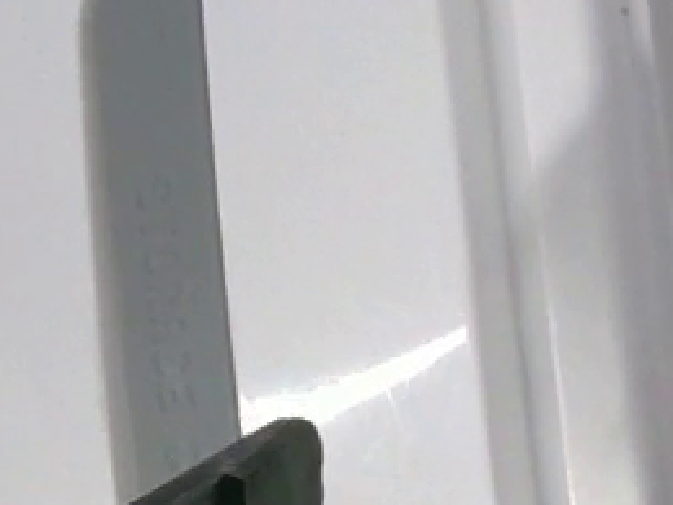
Seen from the camera, the spot at pixel (187, 133) lies at a depth of 23.8 centimeters.
Seen from the camera, the spot at pixel (619, 141) lies at a depth of 17.1 centimeters.
Seen from the camera, the spot at pixel (314, 482) lies at a depth of 16.5 centimeters.
